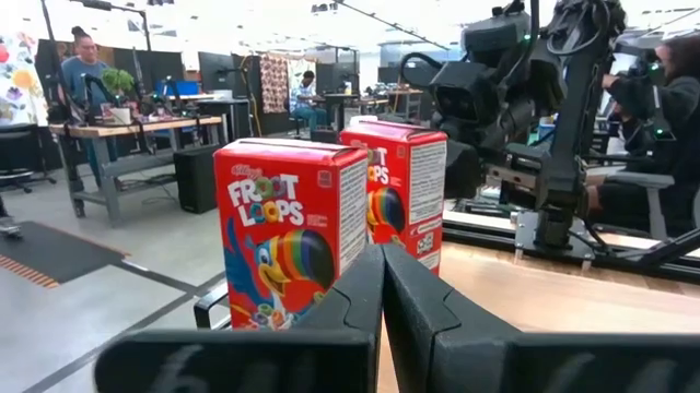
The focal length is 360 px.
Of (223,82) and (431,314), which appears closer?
(431,314)

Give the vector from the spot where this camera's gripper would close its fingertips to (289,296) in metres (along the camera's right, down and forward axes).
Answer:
(-0.046, 0.036, 0.092)

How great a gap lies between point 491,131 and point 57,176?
5.26 m

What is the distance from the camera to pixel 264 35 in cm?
491.6

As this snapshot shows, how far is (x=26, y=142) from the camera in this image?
3.86 meters

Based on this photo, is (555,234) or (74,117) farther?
(74,117)

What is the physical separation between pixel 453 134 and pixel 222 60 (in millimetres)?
4628

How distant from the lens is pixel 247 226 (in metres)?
0.20

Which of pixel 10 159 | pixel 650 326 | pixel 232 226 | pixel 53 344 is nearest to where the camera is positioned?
pixel 232 226

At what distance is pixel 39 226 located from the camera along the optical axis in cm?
287.9

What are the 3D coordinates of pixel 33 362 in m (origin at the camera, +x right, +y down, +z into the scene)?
(-1.339, 0.684, 1.471)

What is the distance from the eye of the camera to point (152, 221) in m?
2.99

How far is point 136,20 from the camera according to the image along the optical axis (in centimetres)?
393.2

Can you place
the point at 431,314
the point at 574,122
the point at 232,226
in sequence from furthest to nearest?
the point at 574,122 → the point at 232,226 → the point at 431,314

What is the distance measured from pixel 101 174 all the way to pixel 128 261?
1.03 metres

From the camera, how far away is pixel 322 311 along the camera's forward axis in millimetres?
64

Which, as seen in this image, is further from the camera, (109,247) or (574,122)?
(109,247)

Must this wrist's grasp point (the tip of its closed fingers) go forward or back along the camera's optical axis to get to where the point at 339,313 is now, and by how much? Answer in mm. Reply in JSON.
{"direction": "back", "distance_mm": 47}

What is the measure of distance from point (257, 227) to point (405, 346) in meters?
0.14

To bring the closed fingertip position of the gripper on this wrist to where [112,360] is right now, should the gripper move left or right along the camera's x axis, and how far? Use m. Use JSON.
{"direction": "left", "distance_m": 0.034}

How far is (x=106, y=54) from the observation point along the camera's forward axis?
3.70 m

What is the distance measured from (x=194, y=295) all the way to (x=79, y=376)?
24.08 inches

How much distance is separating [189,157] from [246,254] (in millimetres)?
3124

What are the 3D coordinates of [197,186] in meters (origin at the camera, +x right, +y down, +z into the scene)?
(-1.349, -0.123, 3.067)

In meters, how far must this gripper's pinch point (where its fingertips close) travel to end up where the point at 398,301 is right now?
0.03

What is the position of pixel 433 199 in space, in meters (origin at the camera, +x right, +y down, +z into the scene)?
(0.060, -0.001, 0.262)

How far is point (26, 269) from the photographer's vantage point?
87.23 inches
